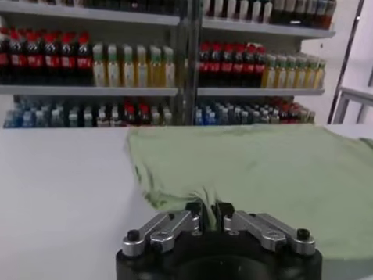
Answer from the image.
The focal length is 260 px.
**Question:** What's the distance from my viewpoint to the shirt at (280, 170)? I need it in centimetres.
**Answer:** 47.2

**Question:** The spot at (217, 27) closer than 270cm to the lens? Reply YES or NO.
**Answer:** YES.

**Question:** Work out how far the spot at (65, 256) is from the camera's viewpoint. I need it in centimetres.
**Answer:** 27.4

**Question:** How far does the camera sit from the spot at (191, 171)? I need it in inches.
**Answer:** 17.8

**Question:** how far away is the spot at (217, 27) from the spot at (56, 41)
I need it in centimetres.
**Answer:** 80.8

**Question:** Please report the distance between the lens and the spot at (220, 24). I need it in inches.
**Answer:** 53.8

